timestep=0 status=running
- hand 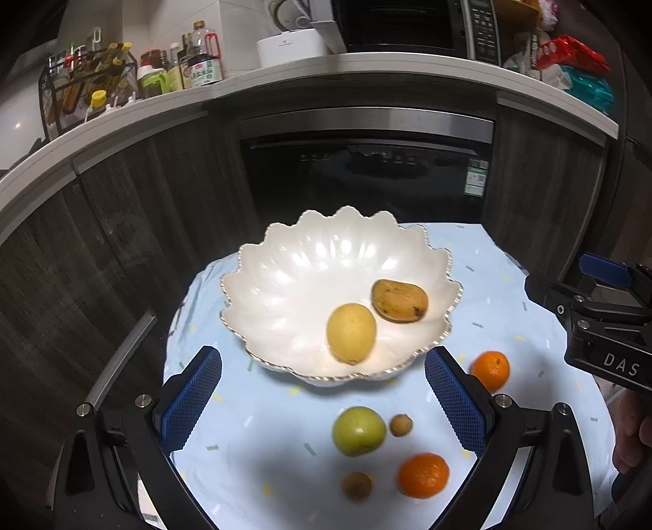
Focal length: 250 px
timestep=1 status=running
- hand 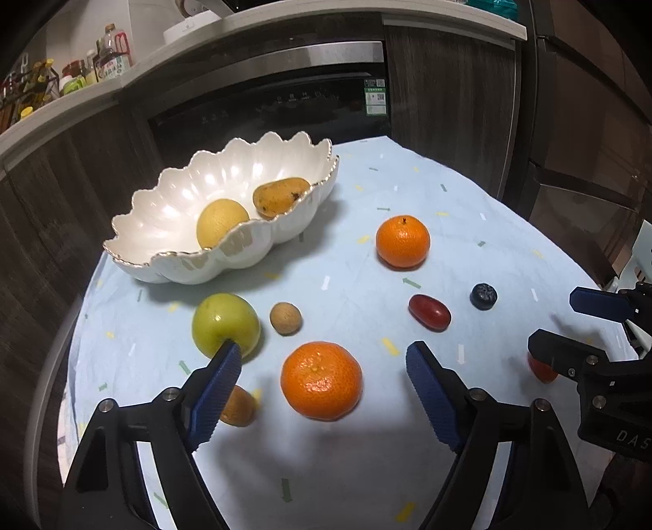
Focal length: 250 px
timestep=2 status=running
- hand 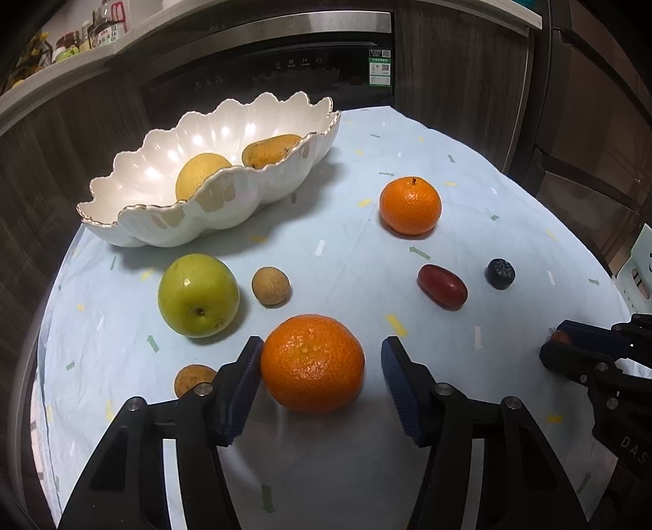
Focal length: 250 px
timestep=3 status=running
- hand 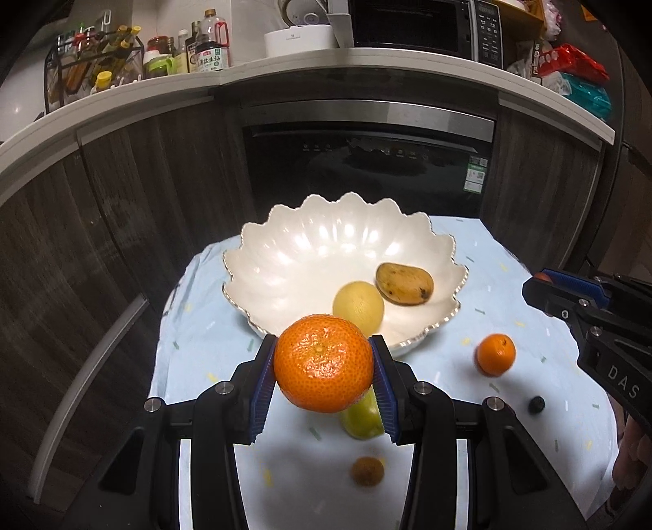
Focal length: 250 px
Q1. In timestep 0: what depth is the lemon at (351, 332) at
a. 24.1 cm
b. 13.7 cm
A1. a

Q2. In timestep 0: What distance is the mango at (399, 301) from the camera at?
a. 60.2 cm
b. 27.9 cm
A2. b

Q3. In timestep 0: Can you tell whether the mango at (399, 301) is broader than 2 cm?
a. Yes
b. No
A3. a

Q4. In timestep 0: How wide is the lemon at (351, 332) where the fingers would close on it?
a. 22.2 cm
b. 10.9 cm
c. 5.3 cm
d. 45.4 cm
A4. c

